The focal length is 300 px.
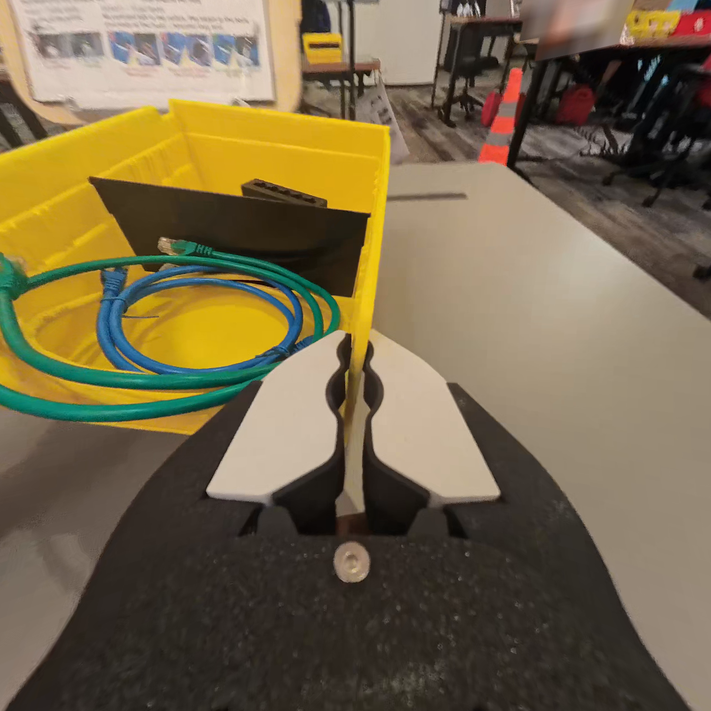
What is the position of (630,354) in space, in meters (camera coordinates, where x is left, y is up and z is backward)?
(-0.249, 0.001, -0.270)

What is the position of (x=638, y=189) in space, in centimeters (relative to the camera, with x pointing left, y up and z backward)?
(-213.7, 125.2, -224.8)

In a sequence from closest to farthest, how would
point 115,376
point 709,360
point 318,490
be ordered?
1. point 318,490
2. point 115,376
3. point 709,360

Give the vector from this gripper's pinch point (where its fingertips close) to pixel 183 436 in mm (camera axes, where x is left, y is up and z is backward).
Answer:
(124, -68, -74)

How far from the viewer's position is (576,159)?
8.970ft

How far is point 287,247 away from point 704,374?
36.7 cm

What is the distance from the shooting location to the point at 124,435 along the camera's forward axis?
21.7cm

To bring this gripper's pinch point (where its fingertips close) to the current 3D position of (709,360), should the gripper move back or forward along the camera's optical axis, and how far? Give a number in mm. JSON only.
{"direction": "forward", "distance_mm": 122}

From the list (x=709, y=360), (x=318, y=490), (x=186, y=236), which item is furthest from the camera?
(x=709, y=360)

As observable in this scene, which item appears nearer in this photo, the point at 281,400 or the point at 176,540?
the point at 176,540

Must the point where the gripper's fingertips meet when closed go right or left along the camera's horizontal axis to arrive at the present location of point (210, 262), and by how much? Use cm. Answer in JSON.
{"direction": "left", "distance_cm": 10.9}

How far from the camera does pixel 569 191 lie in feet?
7.371

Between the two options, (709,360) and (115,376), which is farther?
(709,360)

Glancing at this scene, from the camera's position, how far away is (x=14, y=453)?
0.681ft

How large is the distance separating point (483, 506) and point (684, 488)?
0.769ft

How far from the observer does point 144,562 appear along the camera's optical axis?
0.052 metres

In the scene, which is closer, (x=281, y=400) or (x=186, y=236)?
(x=281, y=400)

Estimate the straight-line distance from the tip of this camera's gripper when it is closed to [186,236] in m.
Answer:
0.183

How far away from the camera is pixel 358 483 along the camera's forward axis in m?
0.195

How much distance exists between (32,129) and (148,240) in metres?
3.069

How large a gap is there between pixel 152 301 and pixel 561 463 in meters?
0.326

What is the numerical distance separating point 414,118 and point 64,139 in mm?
4775

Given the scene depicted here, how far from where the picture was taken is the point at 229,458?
0.071 metres

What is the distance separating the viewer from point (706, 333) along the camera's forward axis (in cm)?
28.8

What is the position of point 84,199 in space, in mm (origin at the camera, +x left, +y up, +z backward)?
(185, 107, -204)

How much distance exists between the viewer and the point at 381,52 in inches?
196.29

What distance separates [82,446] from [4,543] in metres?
0.060
